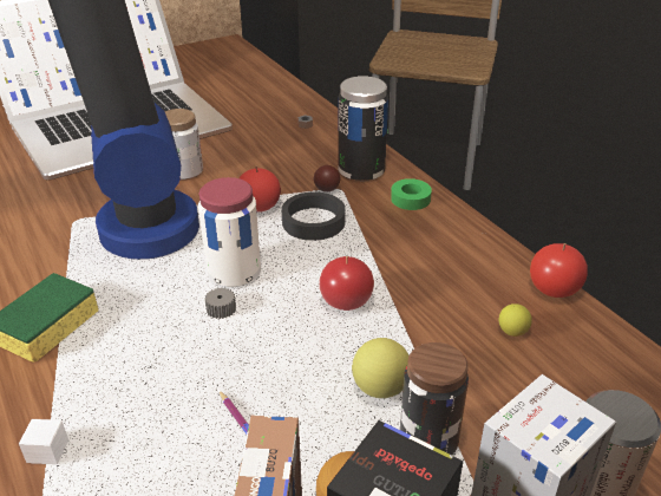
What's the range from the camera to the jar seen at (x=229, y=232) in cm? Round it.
91
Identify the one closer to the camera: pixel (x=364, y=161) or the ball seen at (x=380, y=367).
ball seen at (x=380, y=367)
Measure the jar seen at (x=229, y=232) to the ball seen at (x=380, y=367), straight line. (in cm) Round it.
27
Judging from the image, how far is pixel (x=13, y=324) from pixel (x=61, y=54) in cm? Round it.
70
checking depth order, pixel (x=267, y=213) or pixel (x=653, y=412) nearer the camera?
pixel (x=653, y=412)
